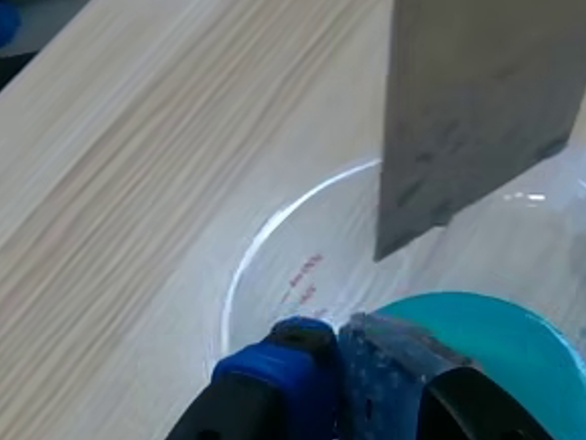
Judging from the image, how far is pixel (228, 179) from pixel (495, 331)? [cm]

Close to 14.1 centimeters.

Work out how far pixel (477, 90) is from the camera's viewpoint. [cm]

Pixel (477, 90) sits about 11.5 centimeters away.

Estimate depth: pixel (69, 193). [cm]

About 34.5 centimeters.

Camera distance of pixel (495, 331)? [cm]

The camera is 22.8 centimeters from pixel (495, 331).

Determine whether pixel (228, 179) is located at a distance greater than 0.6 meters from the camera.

no

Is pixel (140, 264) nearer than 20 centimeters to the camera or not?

no

